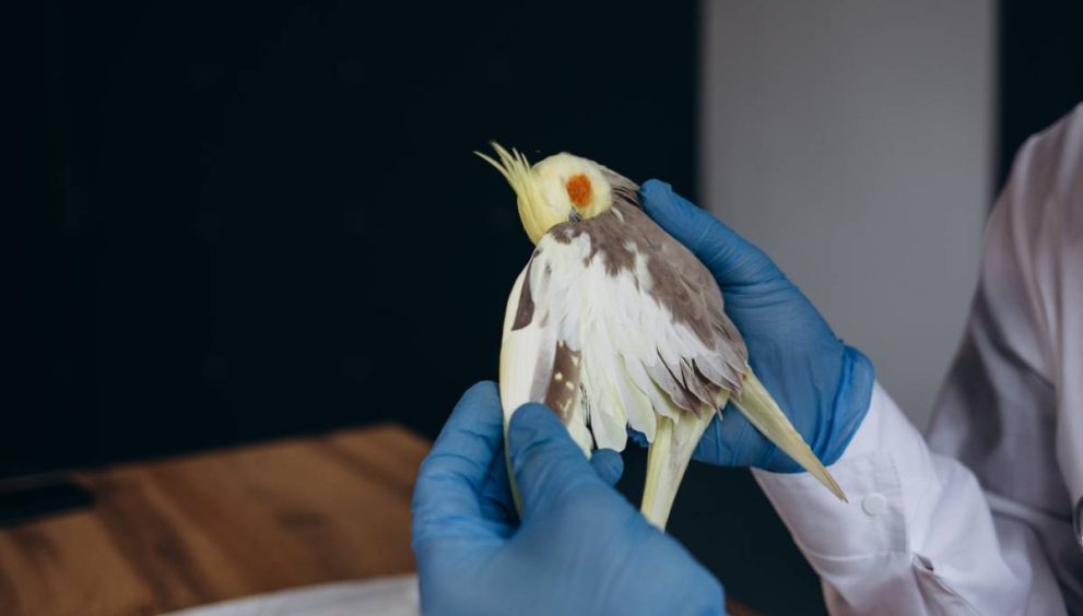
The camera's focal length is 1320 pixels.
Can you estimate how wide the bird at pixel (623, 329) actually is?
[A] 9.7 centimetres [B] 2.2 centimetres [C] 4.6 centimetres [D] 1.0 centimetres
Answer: [A] 9.7 centimetres
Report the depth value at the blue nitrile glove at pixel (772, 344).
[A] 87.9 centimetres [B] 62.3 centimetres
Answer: [B] 62.3 centimetres
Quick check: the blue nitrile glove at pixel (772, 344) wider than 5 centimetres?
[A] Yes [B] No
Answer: [A] Yes
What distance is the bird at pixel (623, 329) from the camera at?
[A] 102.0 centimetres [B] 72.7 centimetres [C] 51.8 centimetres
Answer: [C] 51.8 centimetres
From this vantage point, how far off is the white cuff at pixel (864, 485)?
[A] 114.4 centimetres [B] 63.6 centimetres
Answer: [B] 63.6 centimetres
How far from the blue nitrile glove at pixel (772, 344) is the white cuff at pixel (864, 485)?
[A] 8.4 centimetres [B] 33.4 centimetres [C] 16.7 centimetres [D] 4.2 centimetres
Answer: [A] 8.4 centimetres
